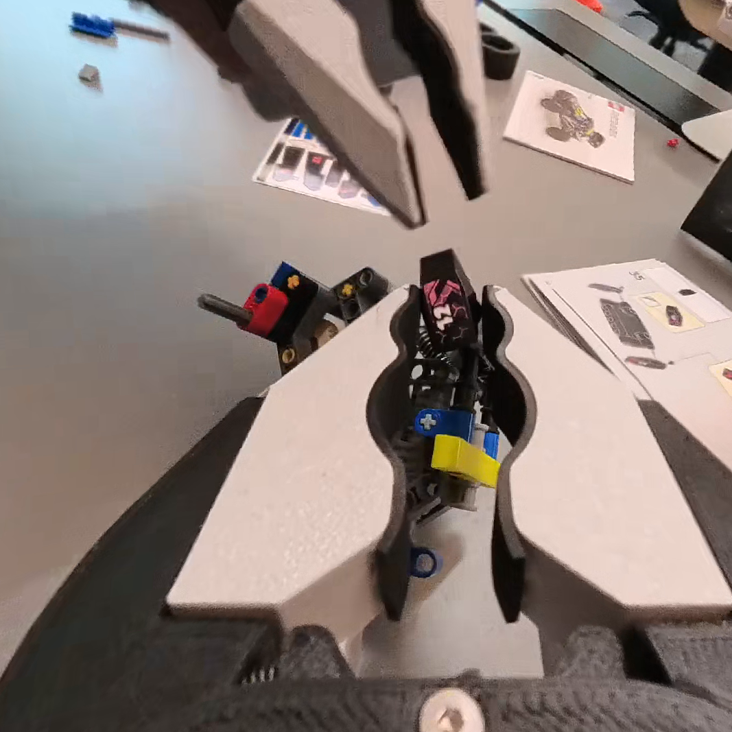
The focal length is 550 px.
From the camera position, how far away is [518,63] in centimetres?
48.9

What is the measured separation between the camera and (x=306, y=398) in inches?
3.79

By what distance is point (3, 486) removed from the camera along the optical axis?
195mm

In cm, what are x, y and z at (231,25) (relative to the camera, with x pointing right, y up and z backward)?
(-2.9, 7.9, -12.9)

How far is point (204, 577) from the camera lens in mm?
71

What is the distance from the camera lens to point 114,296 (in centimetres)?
25.0

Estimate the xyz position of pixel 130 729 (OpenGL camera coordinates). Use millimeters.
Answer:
(-21, -34, -59)

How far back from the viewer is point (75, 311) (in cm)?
24.3

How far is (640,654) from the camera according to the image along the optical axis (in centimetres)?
5.9

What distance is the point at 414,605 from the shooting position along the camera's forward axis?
18.3cm

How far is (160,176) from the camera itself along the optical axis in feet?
1.000

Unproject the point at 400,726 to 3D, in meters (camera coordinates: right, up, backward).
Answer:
(0.004, -0.032, -0.051)
